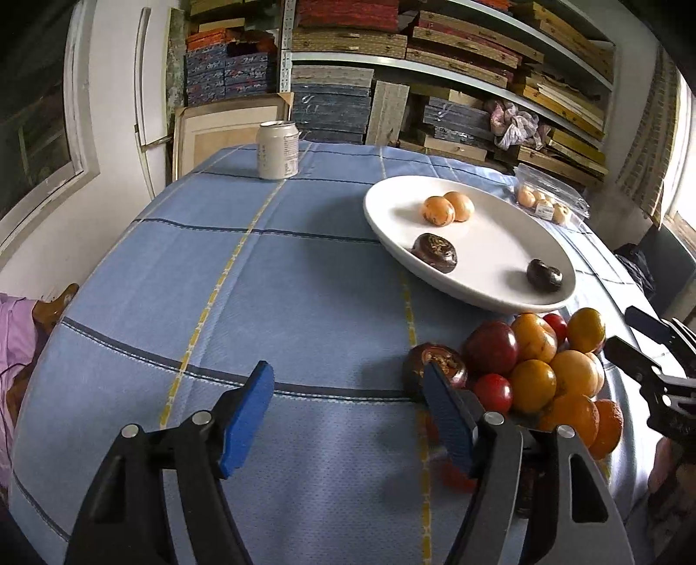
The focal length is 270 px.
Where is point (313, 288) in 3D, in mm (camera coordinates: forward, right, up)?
(214, -29, 6)

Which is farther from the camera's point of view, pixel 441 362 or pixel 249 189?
pixel 249 189

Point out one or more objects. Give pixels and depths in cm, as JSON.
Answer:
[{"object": "dark fruit", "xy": [415, 363], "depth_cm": 15.2}, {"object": "blue checked tablecloth", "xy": [261, 283], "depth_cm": 21.2}, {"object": "white plate", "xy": [492, 244], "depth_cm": 28.7}]

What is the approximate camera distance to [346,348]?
0.583 ft

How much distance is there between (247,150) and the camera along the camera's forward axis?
0.476 m

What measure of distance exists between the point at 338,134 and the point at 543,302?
128.1 centimetres

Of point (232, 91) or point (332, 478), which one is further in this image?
point (232, 91)

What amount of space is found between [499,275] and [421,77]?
1.314m

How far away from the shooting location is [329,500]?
0.108 meters

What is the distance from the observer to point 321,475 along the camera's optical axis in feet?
0.384

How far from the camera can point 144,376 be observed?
0.449 ft

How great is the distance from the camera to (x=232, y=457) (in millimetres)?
63

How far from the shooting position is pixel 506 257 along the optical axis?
0.270m

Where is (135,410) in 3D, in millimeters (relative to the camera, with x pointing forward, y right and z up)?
(119, -137, -74)

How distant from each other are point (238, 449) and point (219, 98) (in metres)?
1.600

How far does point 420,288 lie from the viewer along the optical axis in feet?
0.743

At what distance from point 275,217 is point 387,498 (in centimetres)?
28.4

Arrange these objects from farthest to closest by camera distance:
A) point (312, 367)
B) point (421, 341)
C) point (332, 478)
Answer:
1. point (421, 341)
2. point (312, 367)
3. point (332, 478)
